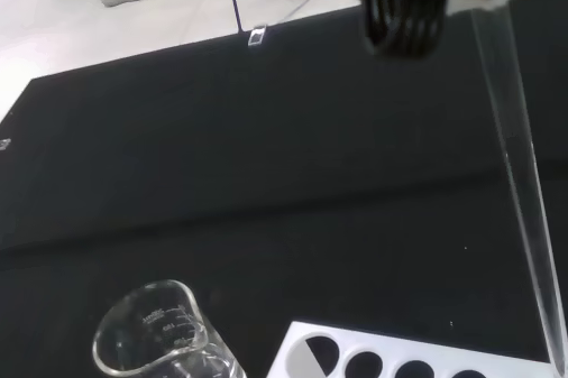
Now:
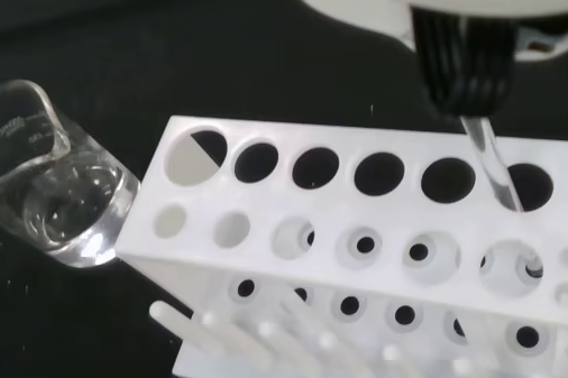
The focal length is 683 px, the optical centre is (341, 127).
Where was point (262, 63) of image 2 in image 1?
[355, 273]
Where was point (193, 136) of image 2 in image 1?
[308, 341]
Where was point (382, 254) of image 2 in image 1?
out of view
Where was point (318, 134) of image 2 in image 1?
[416, 348]
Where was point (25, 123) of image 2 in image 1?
[164, 315]
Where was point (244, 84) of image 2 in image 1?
[338, 291]
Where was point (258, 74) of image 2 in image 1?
[351, 283]
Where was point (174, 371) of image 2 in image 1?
out of view
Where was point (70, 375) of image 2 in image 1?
out of view
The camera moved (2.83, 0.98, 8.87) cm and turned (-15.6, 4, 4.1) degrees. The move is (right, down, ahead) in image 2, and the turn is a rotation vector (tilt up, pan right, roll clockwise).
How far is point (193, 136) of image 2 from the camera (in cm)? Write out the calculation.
In image 1: (308, 341)
Lens distortion: small
With the camera's turn undone = (308, 341) rotated by (15.6, -4, -4.1) degrees = (271, 152)
Parallax in x = 271 - 193 = 78 px
Pixels from centre = 271 - 341 = -70 px
Depth = (focal length * move right - pixels from centre * move ahead) / parallax = (683 * 2.83 - (-70) * 8.87) / 78 = (1932.89 - (-620.9)) / 78 = 2553.79 / 78 = 32.7 cm
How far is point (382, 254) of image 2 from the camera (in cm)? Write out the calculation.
In image 1: out of view, so can't triangulate
Depth by eye ≈ 26.1 cm
